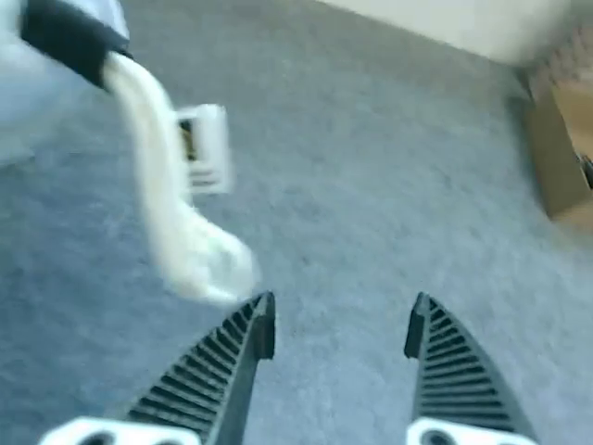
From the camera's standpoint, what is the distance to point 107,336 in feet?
0.828

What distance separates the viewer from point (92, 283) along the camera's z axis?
26.2cm

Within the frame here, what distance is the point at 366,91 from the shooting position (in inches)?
17.18

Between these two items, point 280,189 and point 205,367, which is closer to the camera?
point 205,367

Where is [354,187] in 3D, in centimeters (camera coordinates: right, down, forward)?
(4.1, -3.1, 36.7)

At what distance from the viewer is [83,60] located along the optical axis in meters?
0.128

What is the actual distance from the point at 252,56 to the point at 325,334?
273 millimetres

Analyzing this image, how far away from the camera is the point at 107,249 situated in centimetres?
27.3

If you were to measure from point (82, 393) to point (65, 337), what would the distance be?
3.4 centimetres

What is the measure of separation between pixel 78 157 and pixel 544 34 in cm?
56.8

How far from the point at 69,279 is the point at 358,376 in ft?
0.645

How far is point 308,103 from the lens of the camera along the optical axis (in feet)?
1.307

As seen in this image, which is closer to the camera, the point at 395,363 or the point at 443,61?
the point at 395,363

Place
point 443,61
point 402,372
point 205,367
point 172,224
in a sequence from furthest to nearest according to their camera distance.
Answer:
1. point 443,61
2. point 402,372
3. point 172,224
4. point 205,367

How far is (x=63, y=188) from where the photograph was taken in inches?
11.19

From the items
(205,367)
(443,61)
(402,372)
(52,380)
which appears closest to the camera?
(205,367)

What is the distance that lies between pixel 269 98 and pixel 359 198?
0.411 feet

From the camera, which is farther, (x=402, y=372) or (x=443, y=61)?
(x=443, y=61)

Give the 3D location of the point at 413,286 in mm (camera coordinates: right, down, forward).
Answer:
(85, 51, 338)

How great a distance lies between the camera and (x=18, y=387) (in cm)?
22.7

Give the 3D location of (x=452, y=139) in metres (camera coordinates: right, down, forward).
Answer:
(0.153, -0.089, 0.445)

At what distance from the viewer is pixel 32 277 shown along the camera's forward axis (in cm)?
25.3

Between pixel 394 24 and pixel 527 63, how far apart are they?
0.680 feet
